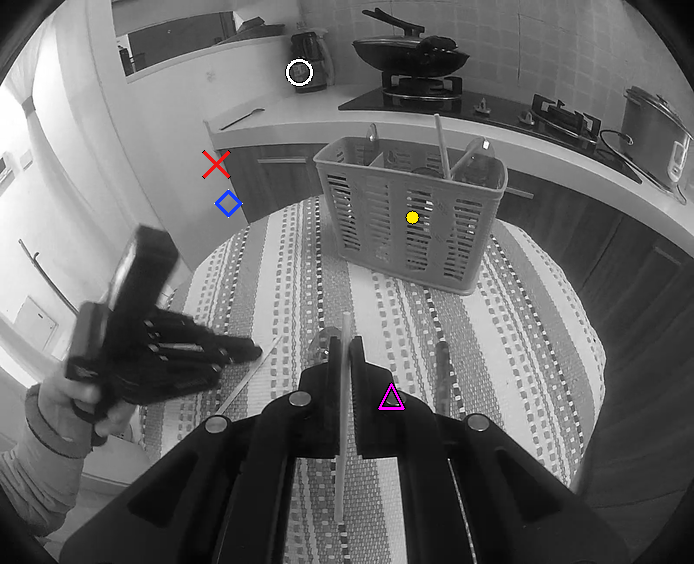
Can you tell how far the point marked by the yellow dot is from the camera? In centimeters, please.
around 24.0 cm
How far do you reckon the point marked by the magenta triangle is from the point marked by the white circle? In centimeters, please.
around 99.7 cm
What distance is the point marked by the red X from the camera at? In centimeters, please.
around 62.6 cm
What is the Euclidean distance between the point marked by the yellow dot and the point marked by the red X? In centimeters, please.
around 63.1 cm
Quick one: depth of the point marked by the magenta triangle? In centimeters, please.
around 7.9 cm
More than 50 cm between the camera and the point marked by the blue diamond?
yep
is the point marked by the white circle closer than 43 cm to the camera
nope
